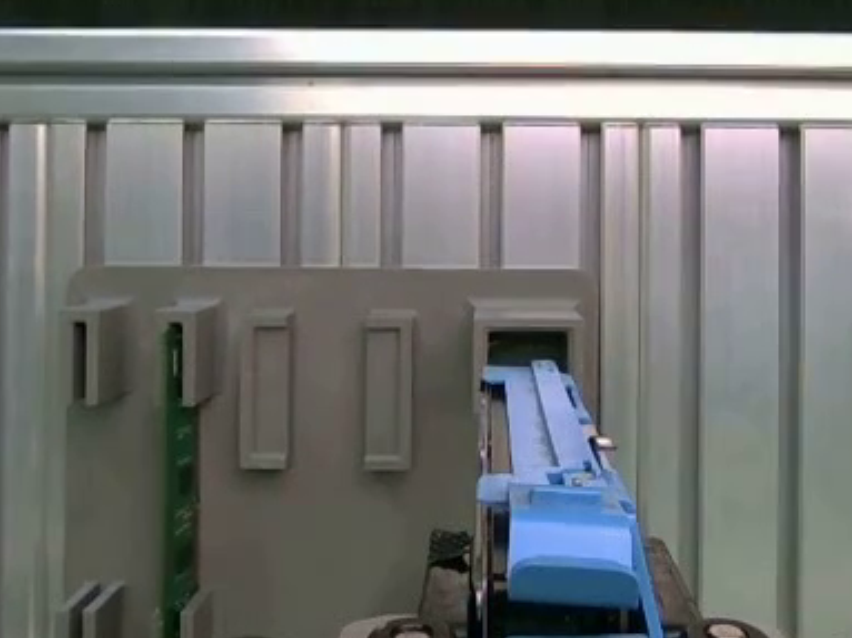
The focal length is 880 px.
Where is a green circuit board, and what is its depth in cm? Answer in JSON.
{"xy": [179, 419], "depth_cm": 32.2}
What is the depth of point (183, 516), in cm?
32.7
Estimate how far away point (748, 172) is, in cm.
35.1
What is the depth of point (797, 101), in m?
0.352
